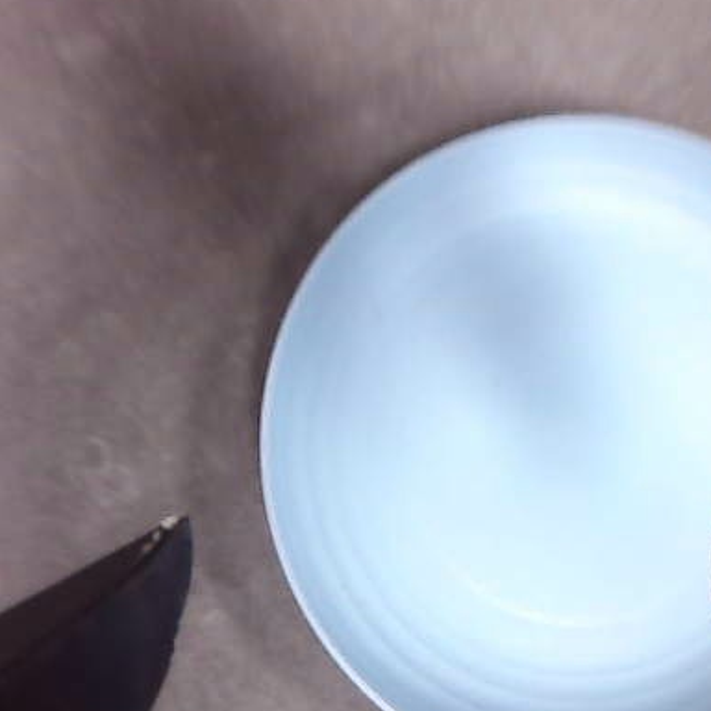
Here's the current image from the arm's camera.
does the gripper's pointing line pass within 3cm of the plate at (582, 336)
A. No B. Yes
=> A
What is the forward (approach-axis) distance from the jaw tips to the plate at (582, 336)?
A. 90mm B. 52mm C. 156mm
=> C
